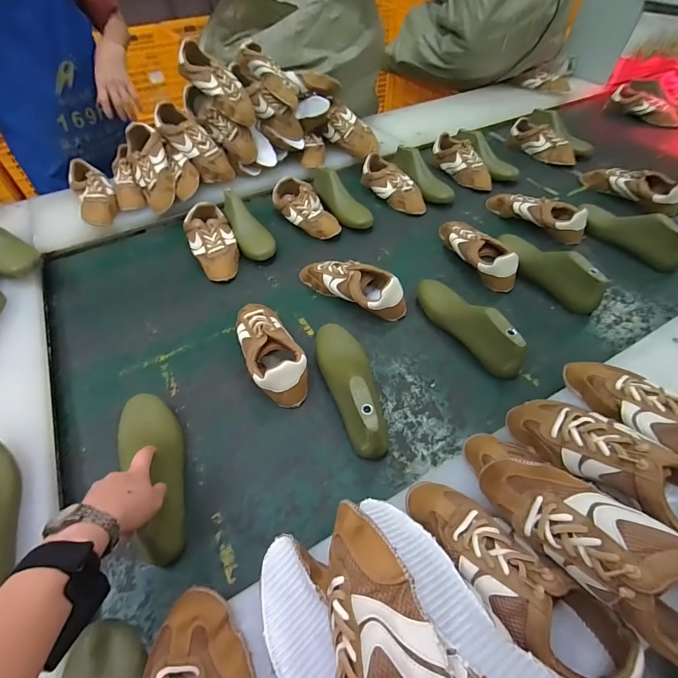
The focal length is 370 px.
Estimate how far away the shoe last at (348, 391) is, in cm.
58.0
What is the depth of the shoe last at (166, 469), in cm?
50.5
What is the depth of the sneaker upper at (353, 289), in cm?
73.7
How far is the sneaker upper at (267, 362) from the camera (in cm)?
63.6
